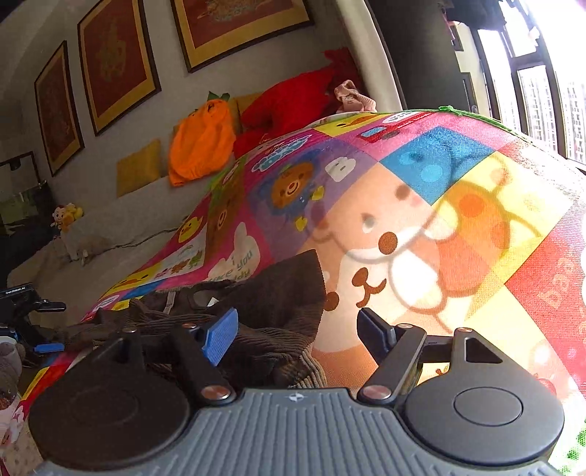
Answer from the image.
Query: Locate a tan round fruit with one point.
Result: Not visible
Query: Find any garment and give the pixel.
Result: [264, 311]
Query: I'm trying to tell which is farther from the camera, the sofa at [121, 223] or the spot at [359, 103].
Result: The sofa at [121, 223]
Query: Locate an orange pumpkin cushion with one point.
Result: [201, 139]
